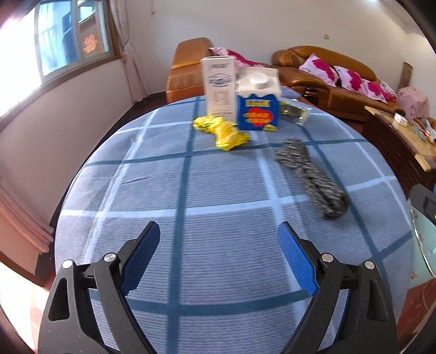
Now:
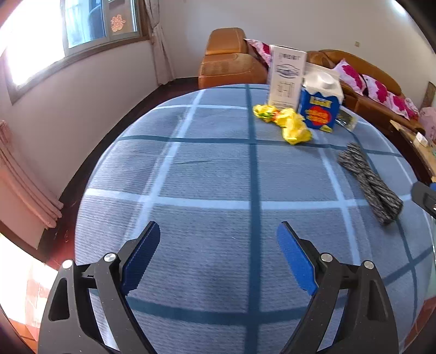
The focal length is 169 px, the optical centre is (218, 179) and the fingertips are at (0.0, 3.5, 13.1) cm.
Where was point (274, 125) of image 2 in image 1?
[212, 134]
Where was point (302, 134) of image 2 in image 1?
[232, 140]
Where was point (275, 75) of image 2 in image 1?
[208, 87]
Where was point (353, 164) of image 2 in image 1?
[290, 160]
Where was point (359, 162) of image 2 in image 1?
[296, 156]
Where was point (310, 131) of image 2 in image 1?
[247, 134]
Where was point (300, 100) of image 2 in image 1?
[236, 105]
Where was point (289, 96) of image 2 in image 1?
[227, 104]
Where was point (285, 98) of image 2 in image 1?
[223, 106]
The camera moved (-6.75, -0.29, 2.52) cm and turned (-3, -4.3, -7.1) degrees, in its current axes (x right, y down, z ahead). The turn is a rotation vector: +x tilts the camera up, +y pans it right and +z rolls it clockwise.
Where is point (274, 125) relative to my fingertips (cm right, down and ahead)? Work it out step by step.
Match in image 1: (212, 134)
Lens distortion: too large to triangulate
Depth ≈ 25.6 cm
Right of the camera ≈ 9.2 cm
Down from the camera ≈ -8.9 cm
From the fingertips = (right, down, depth) - fingertips = (9.2, -8.9, 25.6) - (0.0, 3.5, 13.1) = (9.2, -12.4, 12.5) cm
Between the fingers? no
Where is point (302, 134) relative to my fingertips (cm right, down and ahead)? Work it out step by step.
Match in image 1: (232, 140)
Lens distortion: too large to triangulate
Depth ≈ 20.1 cm
Right of the camera ≈ 11.3 cm
Down from the camera ≈ -5.9 cm
From the fingertips = (right, down, depth) - fingertips = (11.3, -5.9, 20.1) - (0.0, 3.5, 13.1) = (11.3, -9.4, 7.0) cm
Between the fingers? no
